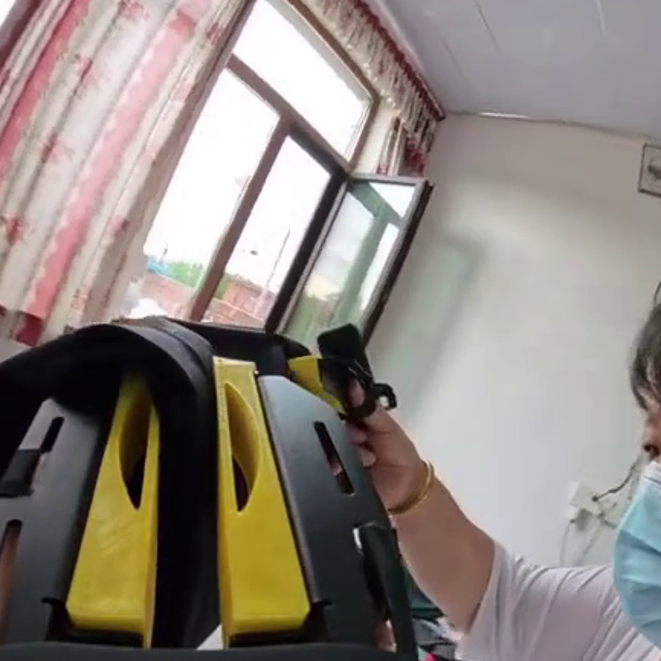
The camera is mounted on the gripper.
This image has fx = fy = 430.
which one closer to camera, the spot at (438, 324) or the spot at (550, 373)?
the spot at (550, 373)

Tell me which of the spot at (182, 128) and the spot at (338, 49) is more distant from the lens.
the spot at (338, 49)

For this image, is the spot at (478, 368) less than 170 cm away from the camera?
no

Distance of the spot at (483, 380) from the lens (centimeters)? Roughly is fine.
approximately 246 cm

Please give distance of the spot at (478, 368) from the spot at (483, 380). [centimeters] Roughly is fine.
approximately 8 cm

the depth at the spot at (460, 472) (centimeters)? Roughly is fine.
approximately 238 cm

